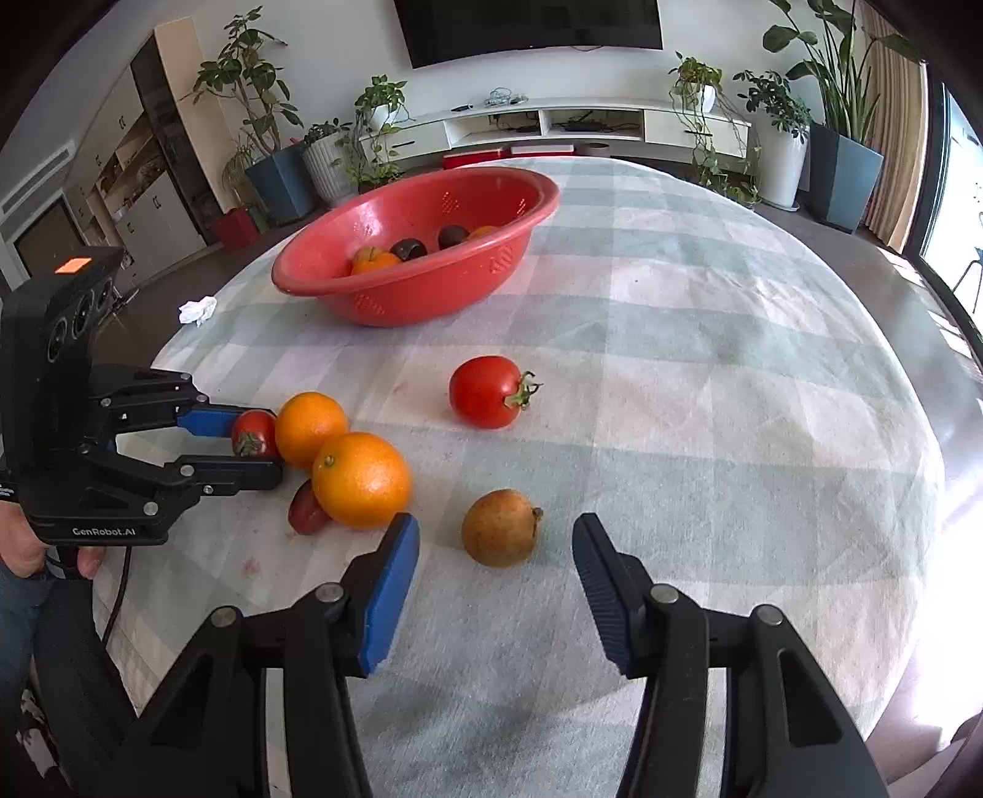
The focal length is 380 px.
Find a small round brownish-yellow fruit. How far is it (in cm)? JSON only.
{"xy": [499, 525], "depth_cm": 11.9}
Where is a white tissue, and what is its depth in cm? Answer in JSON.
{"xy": [199, 311], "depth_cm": 30.6}
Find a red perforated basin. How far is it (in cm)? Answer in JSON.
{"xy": [438, 283], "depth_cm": 18.0}
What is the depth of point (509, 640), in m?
0.114
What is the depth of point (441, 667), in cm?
11.1
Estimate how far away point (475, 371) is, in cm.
15.5
